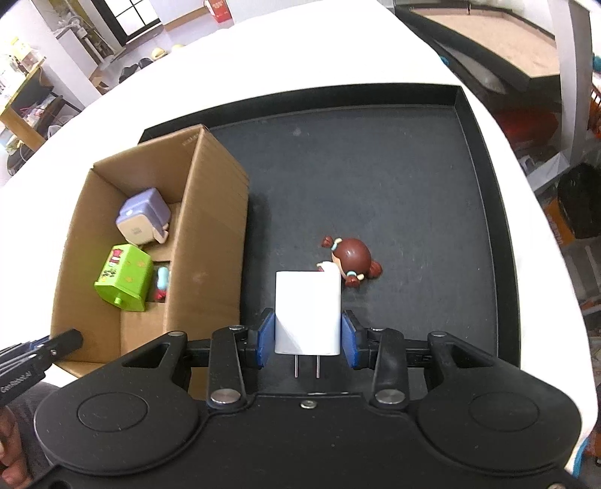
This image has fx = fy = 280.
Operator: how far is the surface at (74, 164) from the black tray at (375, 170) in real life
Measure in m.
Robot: 0.602 m
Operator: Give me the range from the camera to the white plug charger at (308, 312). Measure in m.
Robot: 0.131 m
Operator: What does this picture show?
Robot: A black gripper with blue pads holds a white plug charger above a black tray on a white table, with a small brown-haired figure in the tray and a cardboard box of little toys to the left.
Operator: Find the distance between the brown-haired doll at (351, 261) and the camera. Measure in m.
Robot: 0.209 m
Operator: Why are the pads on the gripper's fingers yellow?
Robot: The pads aren't yellow; they're blue.
